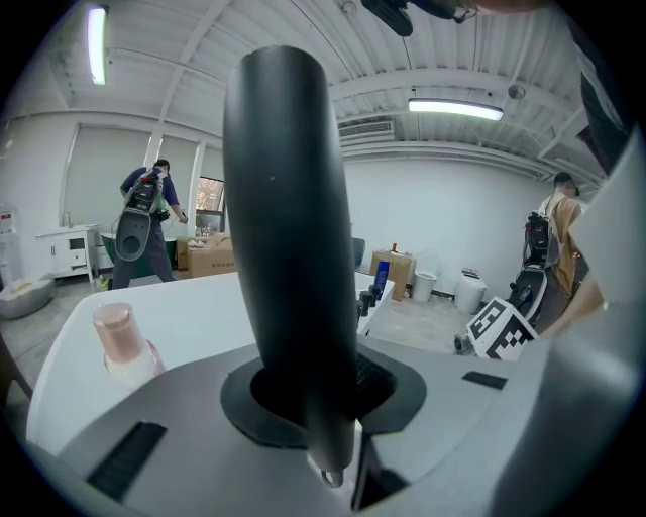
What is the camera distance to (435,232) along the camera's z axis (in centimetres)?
229.0

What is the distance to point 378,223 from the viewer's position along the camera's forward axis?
284.5 centimetres

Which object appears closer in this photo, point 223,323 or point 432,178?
point 223,323

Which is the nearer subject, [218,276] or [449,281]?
[218,276]

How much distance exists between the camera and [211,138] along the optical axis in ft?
7.459

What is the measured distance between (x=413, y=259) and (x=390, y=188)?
1.412m

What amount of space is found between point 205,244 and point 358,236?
9.399 ft

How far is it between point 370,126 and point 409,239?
6.799 feet

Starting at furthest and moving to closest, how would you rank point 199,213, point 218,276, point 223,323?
point 199,213, point 218,276, point 223,323

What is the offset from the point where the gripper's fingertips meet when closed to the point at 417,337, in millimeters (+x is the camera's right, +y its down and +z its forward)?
(958, 714, 1140)

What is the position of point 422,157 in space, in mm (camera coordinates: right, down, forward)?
(1852, -1852, 2112)

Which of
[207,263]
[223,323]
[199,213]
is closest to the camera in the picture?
[223,323]

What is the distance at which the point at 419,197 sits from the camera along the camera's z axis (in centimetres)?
236.1

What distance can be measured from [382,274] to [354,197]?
2.817m

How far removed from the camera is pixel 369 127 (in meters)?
1.954

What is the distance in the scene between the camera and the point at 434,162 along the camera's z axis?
209.9cm

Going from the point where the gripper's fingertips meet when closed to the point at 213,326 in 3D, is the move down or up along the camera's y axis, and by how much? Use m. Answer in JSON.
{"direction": "down", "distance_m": 0.150}

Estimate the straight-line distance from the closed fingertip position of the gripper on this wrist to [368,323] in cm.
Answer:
44.6

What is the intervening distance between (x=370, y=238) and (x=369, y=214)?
1.612 feet

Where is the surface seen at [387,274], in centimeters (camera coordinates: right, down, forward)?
(29.4, 6.2, 62.5)

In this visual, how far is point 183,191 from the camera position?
88.85 inches

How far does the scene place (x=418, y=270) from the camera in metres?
2.267

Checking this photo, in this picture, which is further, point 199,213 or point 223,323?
point 199,213

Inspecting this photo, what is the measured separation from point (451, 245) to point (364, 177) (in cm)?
212.4

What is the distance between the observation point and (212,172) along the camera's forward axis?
2.662 meters

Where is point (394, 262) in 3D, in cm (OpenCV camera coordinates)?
(105.7, 2.9, 201.8)

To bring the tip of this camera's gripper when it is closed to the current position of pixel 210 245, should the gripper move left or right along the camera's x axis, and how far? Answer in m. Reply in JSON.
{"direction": "left", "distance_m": 1.653}
